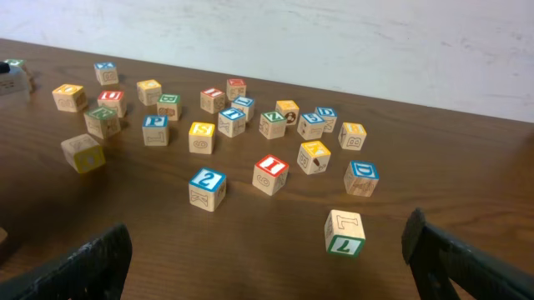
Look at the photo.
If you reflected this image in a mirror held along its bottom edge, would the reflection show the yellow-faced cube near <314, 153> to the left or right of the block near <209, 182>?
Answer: Right
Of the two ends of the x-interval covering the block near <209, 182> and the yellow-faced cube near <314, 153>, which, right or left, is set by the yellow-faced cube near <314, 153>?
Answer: Right
